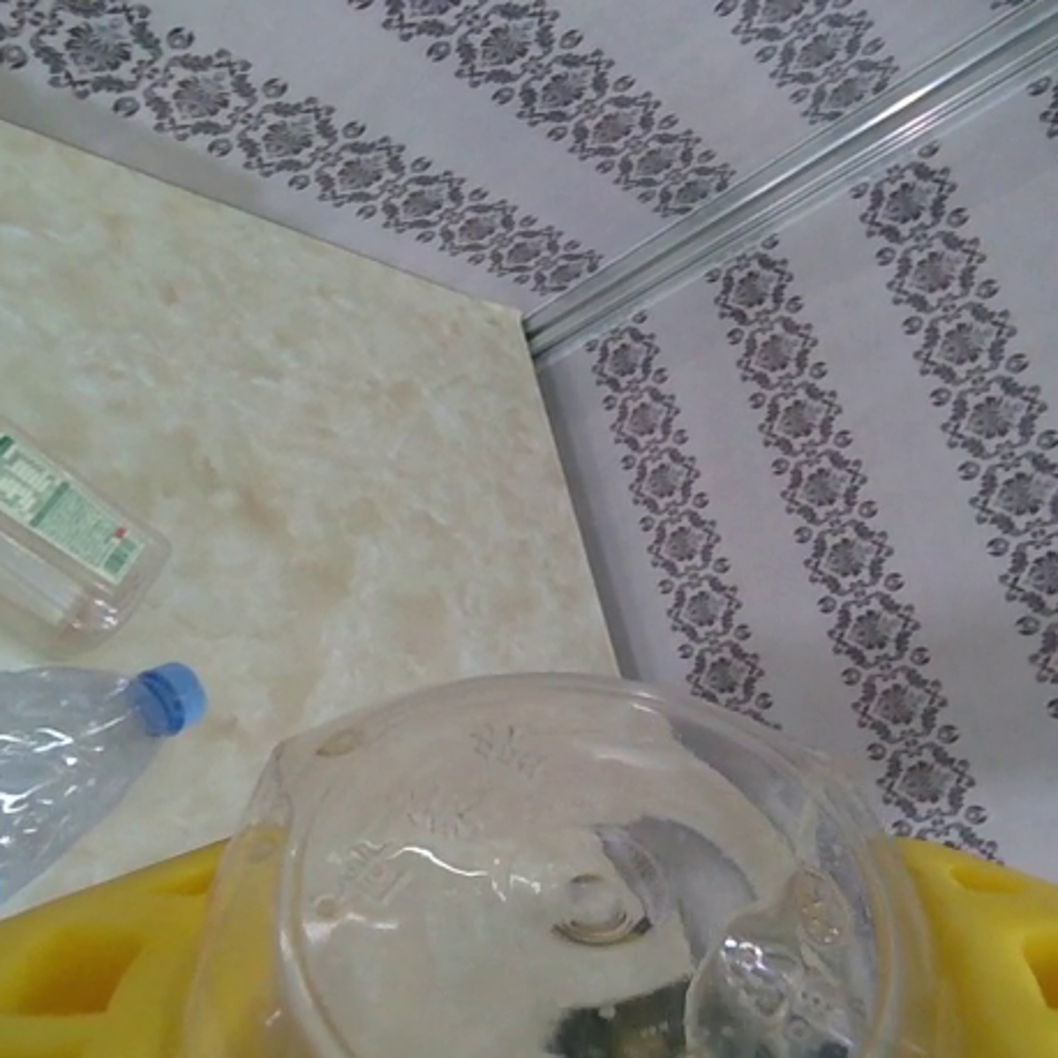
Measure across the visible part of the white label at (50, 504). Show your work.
Real span ≈ 2.8 cm
Opposite edges: (33, 530), (69, 476)
Apparent span = √((69 − 33)² + (530 − 476)²) = 65 px
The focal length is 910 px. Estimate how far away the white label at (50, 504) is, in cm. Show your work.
Depth = focal length × real span ÷ apparent span = 910 × 2.8 ÷ 65 = 39.2 cm
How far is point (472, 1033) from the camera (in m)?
0.072
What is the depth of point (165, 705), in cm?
40.3
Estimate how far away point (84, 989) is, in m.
0.067
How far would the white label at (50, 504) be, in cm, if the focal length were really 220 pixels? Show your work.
Depth = focal length × real span ÷ apparent span = 220 × 2.8 ÷ 65 = 9.5 cm
